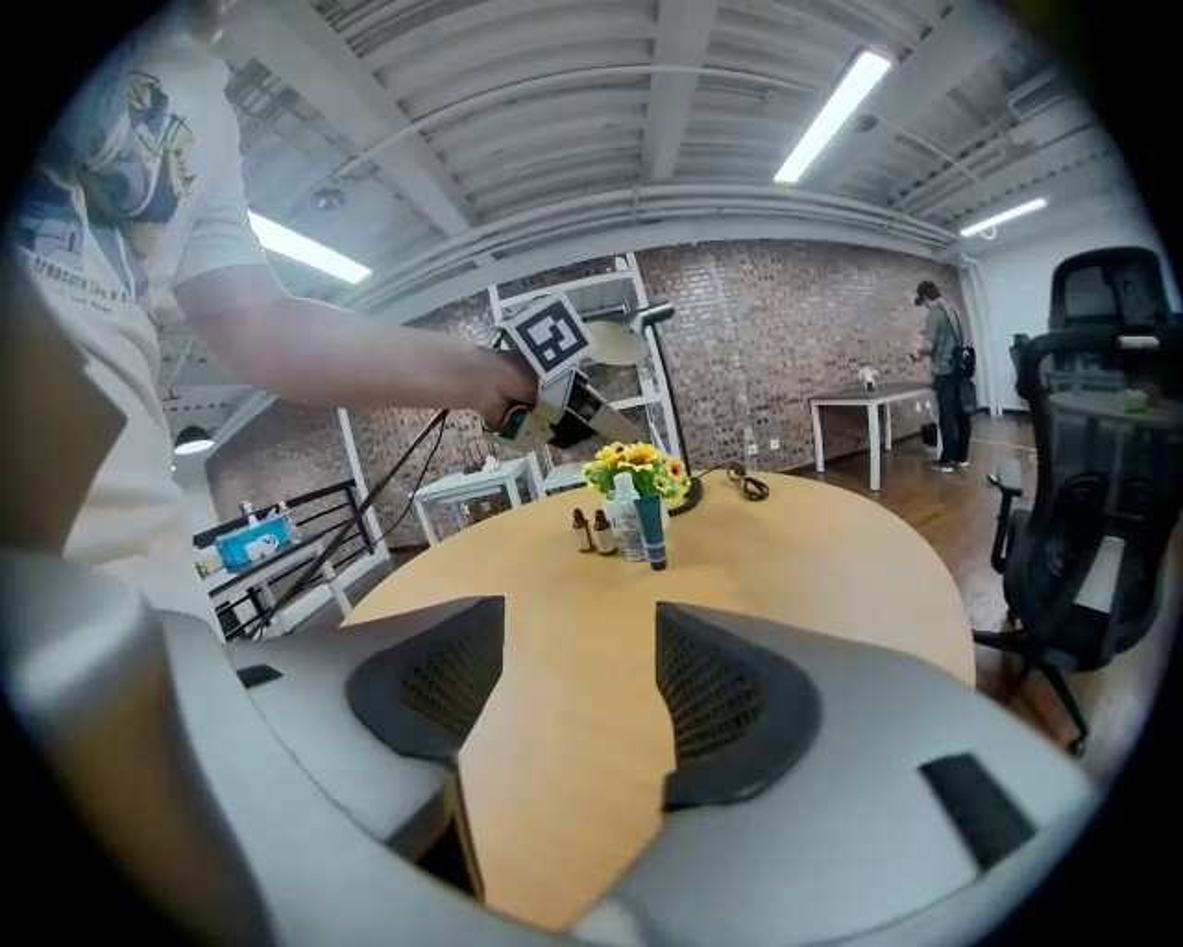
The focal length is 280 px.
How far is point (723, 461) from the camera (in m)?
2.430
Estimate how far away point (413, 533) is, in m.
2.811
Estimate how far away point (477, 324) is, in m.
2.392
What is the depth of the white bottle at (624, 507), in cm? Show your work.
Actual span ≈ 14.2 cm
Edge pixels: (619, 474), (633, 560)
Span in the image = sqrt((633 - 619)^2 + (560 - 474)^2) = 87 px
Depth = focal length * actual span / span in the image = 280 * 14.2 / 87 = 45.7 cm
